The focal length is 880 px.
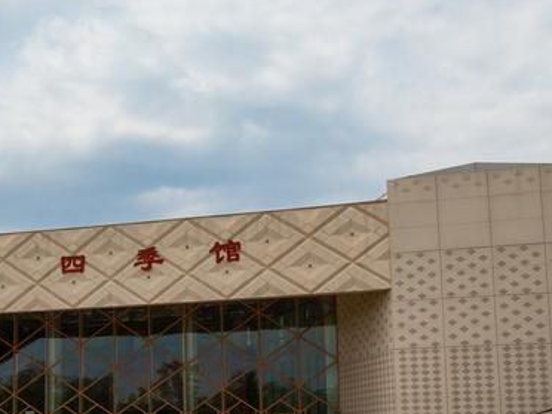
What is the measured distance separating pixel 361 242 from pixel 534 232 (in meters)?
5.84

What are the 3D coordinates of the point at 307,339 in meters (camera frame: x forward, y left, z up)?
(37.31, -1.30, -5.62)

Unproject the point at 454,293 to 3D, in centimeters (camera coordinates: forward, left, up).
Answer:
(3164, -611, -307)

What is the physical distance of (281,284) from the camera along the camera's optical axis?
3371cm

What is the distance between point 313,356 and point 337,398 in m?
1.98

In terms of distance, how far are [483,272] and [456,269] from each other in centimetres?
88

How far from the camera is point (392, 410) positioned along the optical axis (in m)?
31.4

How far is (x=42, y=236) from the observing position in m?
35.8

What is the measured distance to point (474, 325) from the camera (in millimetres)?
31272

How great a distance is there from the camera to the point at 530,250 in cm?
3166

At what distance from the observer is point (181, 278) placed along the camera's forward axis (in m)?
34.6

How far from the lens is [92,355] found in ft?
125

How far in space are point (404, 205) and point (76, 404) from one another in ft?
54.7

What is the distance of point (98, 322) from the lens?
126 ft

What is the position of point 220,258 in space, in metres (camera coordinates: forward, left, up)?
(34.42, 2.21, -2.06)

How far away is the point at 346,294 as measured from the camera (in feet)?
118

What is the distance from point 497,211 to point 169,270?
40.4 feet

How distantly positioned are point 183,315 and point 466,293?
12.4m
